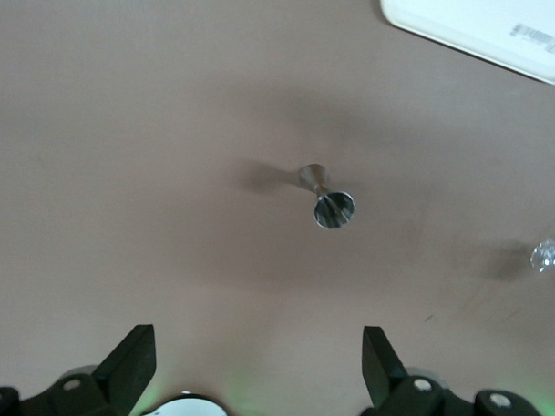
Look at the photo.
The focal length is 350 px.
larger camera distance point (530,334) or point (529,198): point (530,334)
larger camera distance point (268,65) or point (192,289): point (192,289)
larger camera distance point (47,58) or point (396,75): point (396,75)
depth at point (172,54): 41.6 centimetres
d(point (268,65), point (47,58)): 25.1 centimetres
